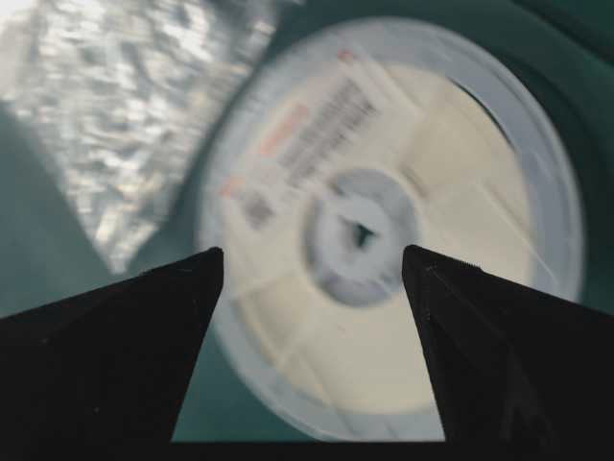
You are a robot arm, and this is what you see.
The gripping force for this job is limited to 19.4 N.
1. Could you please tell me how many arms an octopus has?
Eight arms
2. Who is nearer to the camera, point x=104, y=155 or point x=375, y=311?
Point x=375, y=311.
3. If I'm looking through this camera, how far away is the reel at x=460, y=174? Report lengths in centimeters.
Around 23.7 cm.
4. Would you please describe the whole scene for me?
A round, pale reel with a printed label and a grey centre lies on a dark green surface. A crinkled, shiny silver material is beside it at the upper left. Two dark gripper fingers reach in from the lower edge, and the picture is somewhat blurry.
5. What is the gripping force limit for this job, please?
The gripping force limit is 19.4 N.
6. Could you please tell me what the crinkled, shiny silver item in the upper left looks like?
A crumpled foil-like bag or sheet
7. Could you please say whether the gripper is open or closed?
The gripper is open, with a clear gap between its two fingers.
